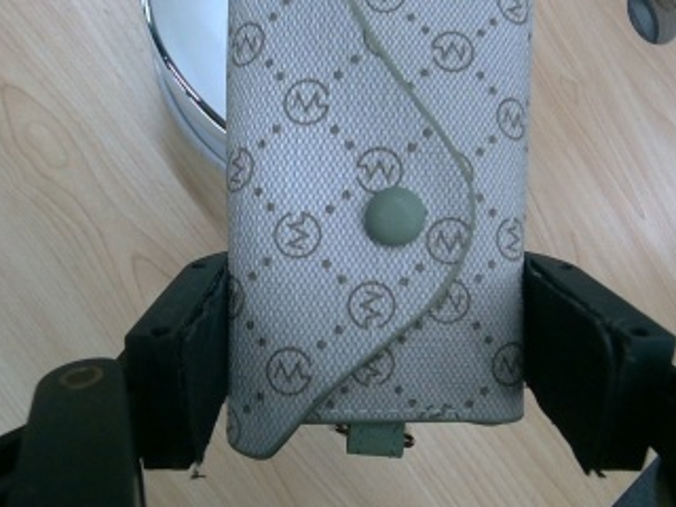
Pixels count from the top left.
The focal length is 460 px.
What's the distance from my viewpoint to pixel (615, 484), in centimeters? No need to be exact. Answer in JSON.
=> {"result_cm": 30}
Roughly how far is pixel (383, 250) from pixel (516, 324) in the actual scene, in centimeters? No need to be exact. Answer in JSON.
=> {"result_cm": 3}
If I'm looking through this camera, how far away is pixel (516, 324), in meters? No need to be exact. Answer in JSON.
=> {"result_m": 0.09}
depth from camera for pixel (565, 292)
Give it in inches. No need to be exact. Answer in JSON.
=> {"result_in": 3}
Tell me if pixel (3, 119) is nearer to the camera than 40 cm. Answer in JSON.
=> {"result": true}
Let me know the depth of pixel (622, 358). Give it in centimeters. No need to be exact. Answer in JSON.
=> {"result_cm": 6}
